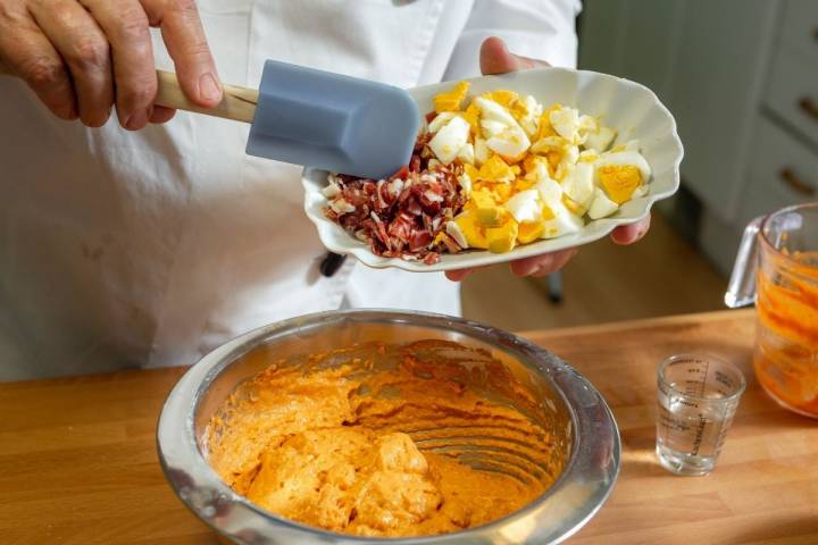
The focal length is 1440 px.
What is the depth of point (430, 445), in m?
0.854
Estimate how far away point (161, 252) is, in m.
0.982
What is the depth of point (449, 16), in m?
0.996
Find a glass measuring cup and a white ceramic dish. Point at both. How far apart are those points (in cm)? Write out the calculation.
Glass measuring cup: at (694, 411), depth ~ 86.7 cm
White ceramic dish: at (544, 89), depth ~ 91.8 cm
Offset in the image plane ~ 21.8 cm
Depth offset = 91.8 - 86.7 = 5.1 cm
Distance = sqrt(offset in the image plane**2 + depth offset**2) = sqrt(21.8**2 + 5.1**2) = 22.4 cm
